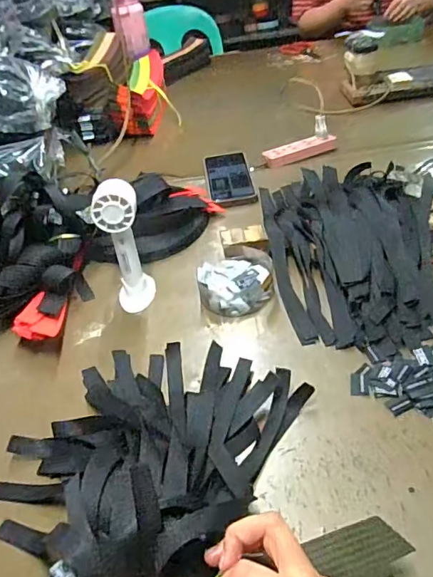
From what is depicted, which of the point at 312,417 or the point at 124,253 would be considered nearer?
the point at 312,417

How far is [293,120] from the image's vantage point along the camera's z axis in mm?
1067

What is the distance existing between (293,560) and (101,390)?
1.017 ft

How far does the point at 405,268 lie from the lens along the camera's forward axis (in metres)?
0.61

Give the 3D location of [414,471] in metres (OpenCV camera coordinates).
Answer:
(0.179, 0.165, 0.438)

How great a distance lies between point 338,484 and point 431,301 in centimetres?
26.3

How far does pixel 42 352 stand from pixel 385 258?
1.463ft

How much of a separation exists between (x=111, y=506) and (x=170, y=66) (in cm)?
139.6

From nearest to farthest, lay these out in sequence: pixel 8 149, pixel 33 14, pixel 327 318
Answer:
pixel 327 318
pixel 8 149
pixel 33 14

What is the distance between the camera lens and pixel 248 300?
2.017 feet

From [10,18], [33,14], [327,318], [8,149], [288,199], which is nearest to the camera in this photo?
[327,318]

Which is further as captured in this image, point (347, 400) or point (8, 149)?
point (8, 149)

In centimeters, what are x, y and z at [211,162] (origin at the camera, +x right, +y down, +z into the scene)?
(-0.8, -24.2, 93.2)

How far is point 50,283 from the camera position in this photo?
0.65 meters

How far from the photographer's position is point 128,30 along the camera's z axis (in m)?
1.37

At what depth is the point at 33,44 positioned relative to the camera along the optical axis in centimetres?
103.8

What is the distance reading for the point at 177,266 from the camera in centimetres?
73.8

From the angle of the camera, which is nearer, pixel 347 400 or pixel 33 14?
pixel 347 400

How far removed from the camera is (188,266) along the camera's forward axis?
73.9 cm

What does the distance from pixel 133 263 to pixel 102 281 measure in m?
0.10

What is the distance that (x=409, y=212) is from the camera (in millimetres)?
660

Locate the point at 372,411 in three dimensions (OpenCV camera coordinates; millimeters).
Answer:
(158, 124, 490)

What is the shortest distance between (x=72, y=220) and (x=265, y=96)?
0.73 meters
